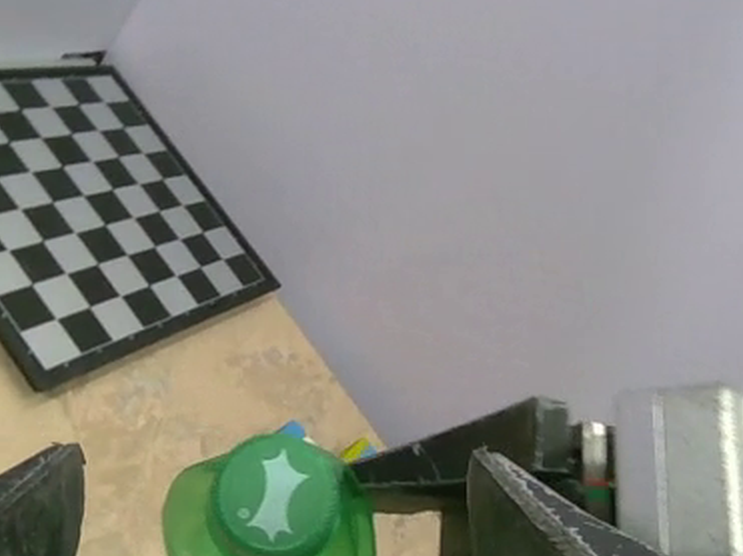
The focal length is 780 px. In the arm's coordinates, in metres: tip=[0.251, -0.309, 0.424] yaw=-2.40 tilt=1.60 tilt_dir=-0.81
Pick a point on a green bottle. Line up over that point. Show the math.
Green bottle: at (267, 521)
Spot straight below the gripper: below the picture
Gap right in the picture ≈ 0.015 m
Gap up in the picture ≈ 0.006 m
Picture right, in the arm's axes = (cos(yaw), sin(yaw)) = (cos(-2.40), sin(-2.40)) = (-0.737, -0.675)
Picture up, in the arm's axes = (-sin(yaw), cos(yaw)) = (0.675, -0.737)
Move = gap right · picture right + gap up · picture up = 0.015 · (-0.737, -0.675) + 0.006 · (0.675, -0.737) = (-0.007, -0.015) m
Target = tip + move = (0.251, -0.309) + (-0.007, -0.015) = (0.244, -0.324) m
Distance to move = √((-0.007)² + (-0.015)²) = 0.017 m
Already lined up (within 0.02 m)? 0.017 < 0.02, so yes
